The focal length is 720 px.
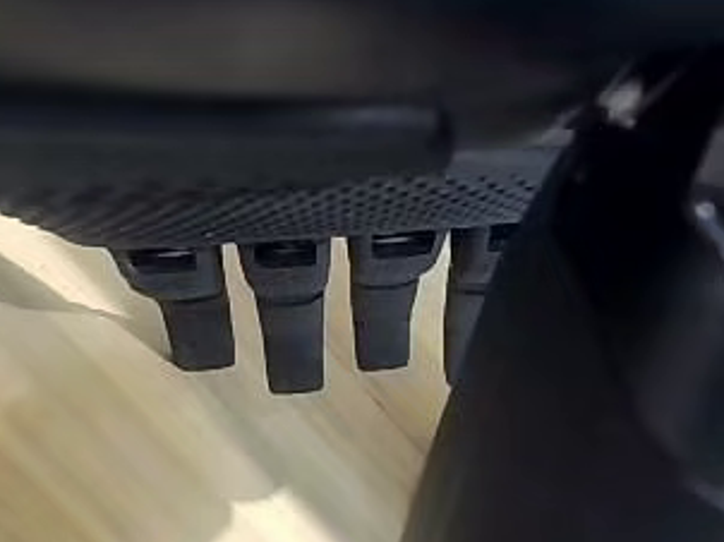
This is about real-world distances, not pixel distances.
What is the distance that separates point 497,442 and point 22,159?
0.170 feet

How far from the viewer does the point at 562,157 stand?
0.066 meters

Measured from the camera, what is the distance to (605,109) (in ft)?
0.206

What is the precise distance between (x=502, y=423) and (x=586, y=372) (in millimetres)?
11

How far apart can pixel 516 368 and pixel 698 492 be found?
0.058 feet

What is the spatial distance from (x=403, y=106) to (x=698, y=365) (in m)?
0.031

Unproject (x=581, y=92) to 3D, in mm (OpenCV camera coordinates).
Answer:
(18, -15, 61)

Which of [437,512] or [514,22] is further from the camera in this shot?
[437,512]

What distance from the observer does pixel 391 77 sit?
5.9cm

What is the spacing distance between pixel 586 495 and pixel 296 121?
41mm

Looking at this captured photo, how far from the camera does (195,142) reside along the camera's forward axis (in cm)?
6.5

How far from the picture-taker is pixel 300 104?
0.202 ft

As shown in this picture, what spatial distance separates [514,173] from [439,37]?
2.5 centimetres

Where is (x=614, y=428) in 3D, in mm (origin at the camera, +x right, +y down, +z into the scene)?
(21, 13, 61)

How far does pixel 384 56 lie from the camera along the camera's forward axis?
58mm

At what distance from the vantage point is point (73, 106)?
0.202ft

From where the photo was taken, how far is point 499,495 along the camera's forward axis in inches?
2.72

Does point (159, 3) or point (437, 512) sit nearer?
point (159, 3)

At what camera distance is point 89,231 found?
0.088m

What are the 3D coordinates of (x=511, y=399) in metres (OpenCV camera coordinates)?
(0.014, 0.012, 0.068)
